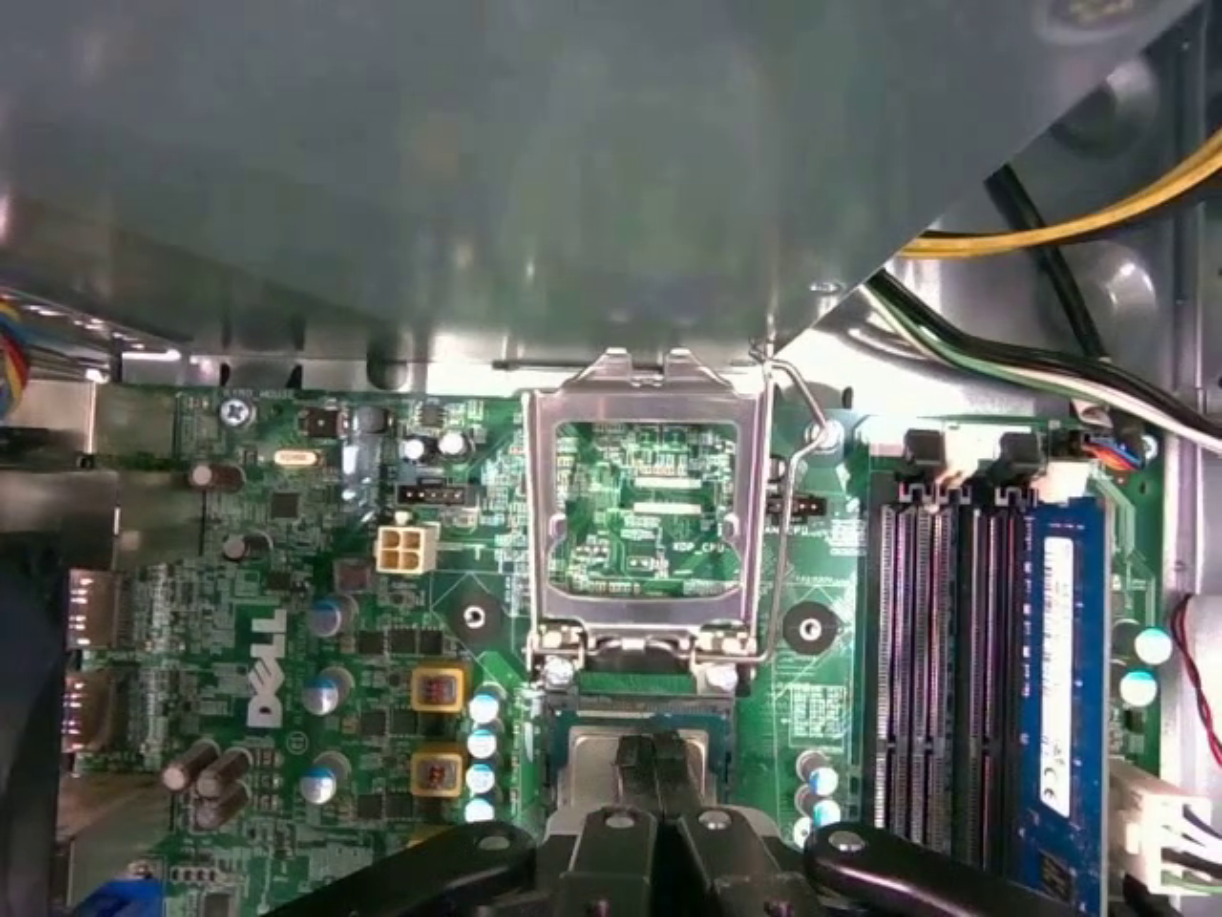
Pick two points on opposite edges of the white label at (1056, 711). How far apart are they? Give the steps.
Physical size ≈ 5.4 cm
Edges: (1055, 810), (1058, 537)
Apparent size = √((1058 - 1055)² + (810 - 537)²) = 273 px
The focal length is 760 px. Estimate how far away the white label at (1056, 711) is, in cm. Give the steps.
Depth = focal length · physical size / apparent size = 760 · 5.4 / 273 = 15.0 cm
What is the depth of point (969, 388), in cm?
18.1
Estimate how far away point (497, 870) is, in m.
0.093
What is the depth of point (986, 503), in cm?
16.3
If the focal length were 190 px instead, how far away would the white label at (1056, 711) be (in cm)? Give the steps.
Depth = focal length · physical size / apparent size = 190 · 5.4 / 273 = 3.8 cm
